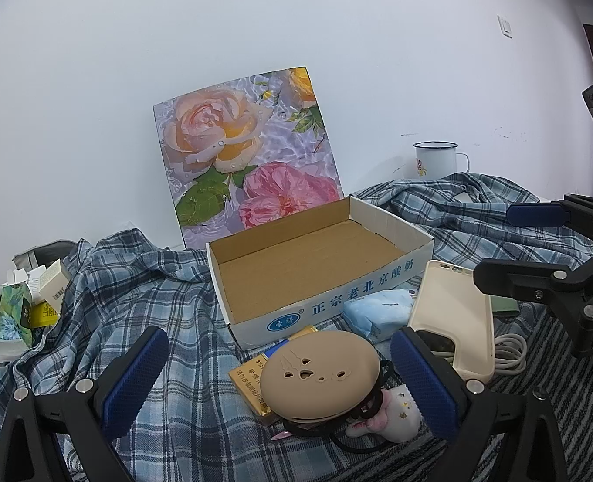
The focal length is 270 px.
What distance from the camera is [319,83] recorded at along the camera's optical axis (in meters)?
0.503

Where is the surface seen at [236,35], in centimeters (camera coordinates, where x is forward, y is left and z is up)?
(41.6, 11.2, 41.9)

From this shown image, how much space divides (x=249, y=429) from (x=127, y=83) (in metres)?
0.588

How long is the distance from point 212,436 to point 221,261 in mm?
259

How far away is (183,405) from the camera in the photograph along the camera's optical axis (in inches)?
6.92

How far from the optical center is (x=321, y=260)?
351mm

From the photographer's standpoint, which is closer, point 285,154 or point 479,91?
point 285,154

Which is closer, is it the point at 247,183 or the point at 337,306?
the point at 337,306

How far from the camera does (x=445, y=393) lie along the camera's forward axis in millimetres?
61

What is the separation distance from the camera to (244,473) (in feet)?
0.408

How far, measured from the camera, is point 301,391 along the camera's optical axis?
0.146 metres

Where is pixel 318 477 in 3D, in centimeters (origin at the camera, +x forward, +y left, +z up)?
(11.4, -1.6, -14.3)

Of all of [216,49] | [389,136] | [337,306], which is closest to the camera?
[337,306]

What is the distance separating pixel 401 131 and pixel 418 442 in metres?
0.652

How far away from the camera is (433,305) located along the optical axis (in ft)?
0.665

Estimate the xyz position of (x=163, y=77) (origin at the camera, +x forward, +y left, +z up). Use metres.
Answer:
(0.405, 0.253, 0.325)

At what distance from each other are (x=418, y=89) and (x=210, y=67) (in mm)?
509

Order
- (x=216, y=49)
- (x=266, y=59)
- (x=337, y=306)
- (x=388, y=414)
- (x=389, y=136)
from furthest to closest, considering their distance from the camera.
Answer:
(x=389, y=136), (x=266, y=59), (x=216, y=49), (x=337, y=306), (x=388, y=414)

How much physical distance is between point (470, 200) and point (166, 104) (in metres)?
0.611

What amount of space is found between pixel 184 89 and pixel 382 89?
44.3 centimetres

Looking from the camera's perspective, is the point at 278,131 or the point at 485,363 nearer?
the point at 485,363

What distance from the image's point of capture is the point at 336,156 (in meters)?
0.574

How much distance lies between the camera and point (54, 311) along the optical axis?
294mm
